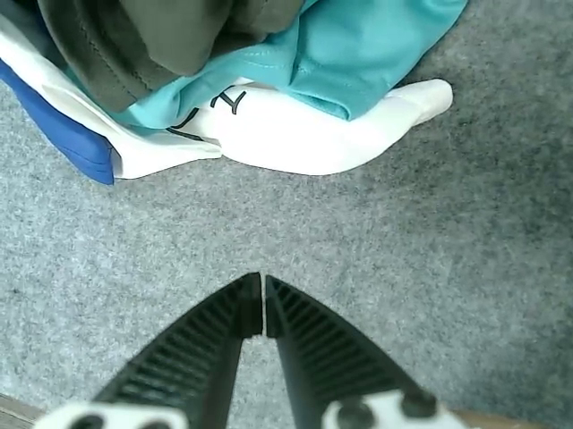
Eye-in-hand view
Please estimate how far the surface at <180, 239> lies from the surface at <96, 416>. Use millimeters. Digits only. 184
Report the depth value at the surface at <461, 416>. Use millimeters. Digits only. 222
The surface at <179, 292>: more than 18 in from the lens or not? no
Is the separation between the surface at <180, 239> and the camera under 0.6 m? yes
